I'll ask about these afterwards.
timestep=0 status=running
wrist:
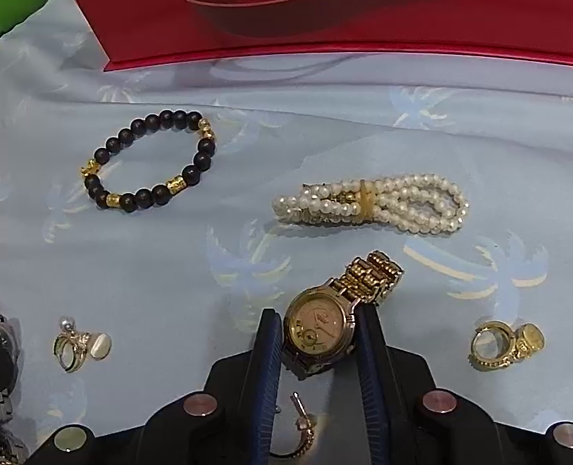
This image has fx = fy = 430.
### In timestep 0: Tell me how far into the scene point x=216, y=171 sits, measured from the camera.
Approx. 18.3 centimeters

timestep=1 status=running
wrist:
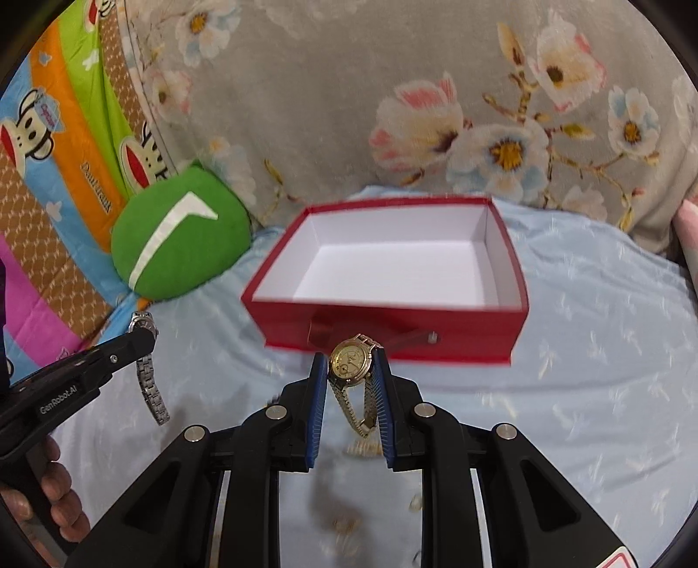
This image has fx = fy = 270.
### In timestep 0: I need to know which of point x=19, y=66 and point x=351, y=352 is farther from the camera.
Point x=19, y=66

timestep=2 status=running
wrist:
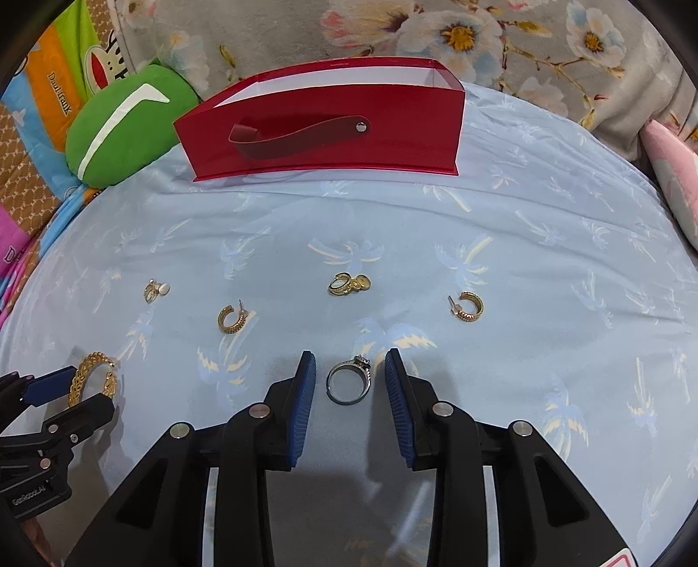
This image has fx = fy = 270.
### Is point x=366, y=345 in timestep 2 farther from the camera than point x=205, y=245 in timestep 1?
No

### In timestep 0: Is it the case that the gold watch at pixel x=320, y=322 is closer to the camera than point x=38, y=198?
Yes

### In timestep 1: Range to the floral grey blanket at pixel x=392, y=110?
Approx. 38.3 centimeters

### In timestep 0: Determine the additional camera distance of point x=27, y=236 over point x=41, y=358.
Approx. 4.0 centimeters

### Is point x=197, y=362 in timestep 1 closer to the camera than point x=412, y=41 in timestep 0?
No

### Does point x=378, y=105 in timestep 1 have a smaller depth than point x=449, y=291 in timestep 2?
No

